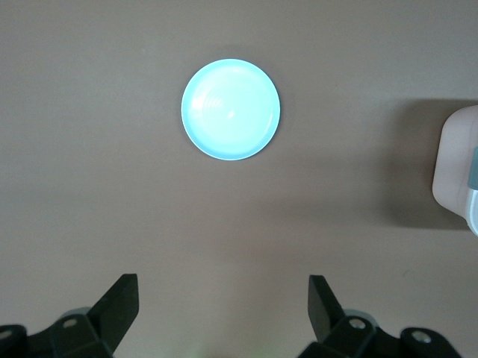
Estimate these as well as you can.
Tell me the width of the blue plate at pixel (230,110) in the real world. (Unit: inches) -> 7.4in
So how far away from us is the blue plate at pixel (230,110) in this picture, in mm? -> 556mm
